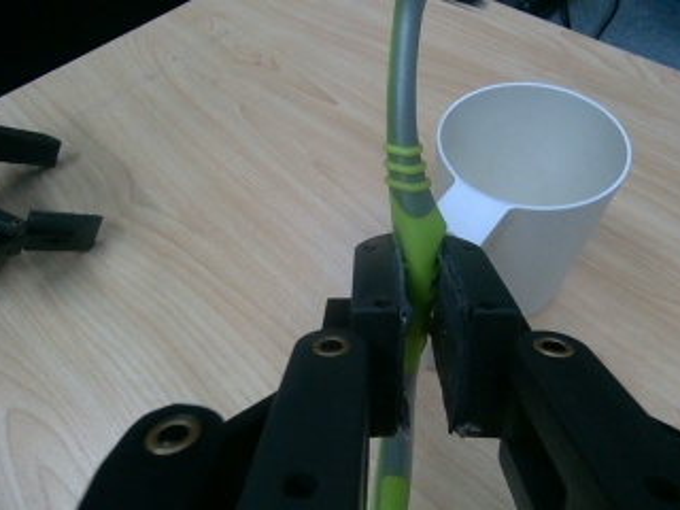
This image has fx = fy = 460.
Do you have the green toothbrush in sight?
Yes

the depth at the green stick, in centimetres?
Around 9.3 centimeters.

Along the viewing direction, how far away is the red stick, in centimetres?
The camera can't see the red stick from here.

